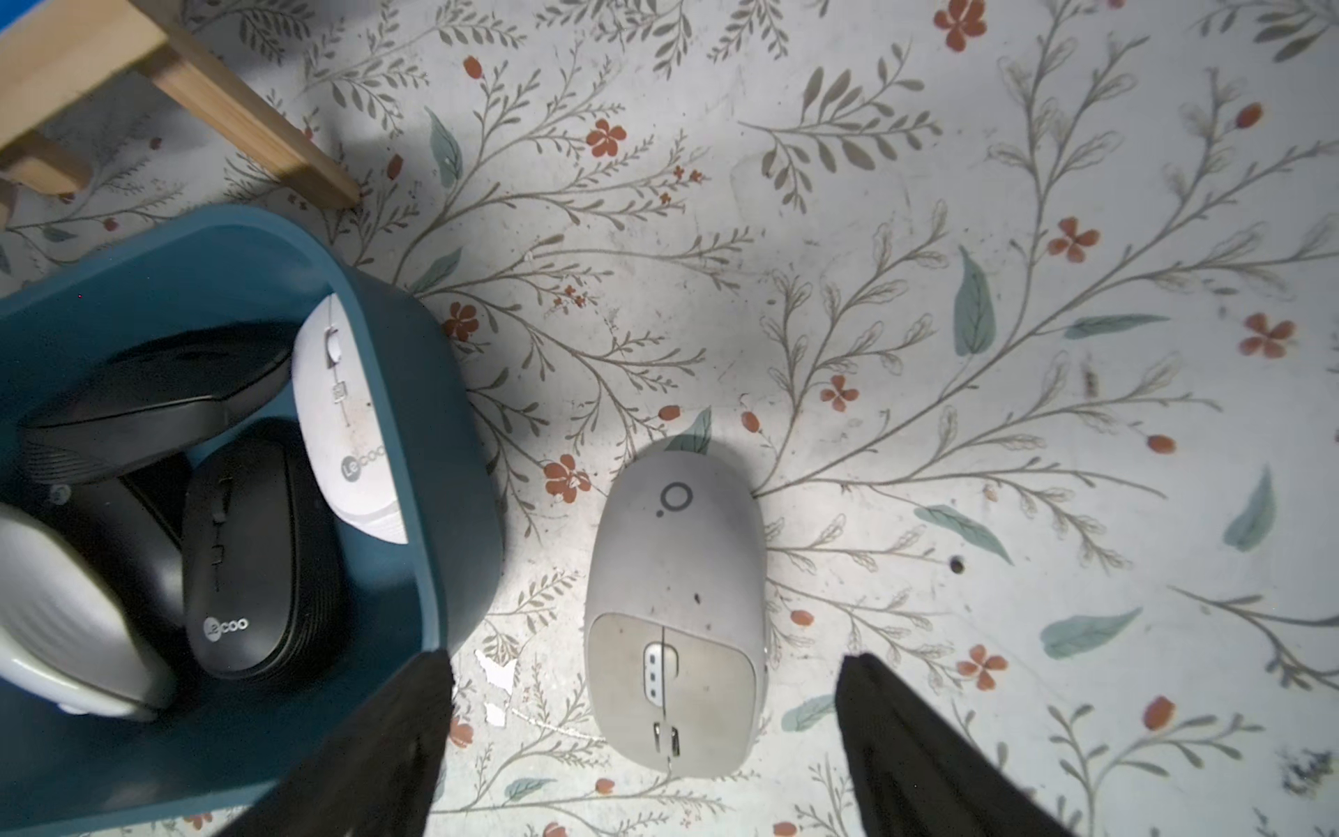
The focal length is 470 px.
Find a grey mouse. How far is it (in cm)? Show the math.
Location: (678, 623)
Edge pixels: (585, 614), (765, 614)
Span in the image = 765 - 585 = 180 px
True span: about 6.0 cm
Distance = focal length * true span / span in the image = 470 * 6.0 / 180 = 15.7 cm
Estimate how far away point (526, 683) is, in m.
0.20
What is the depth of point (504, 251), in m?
0.19
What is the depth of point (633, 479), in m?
0.17
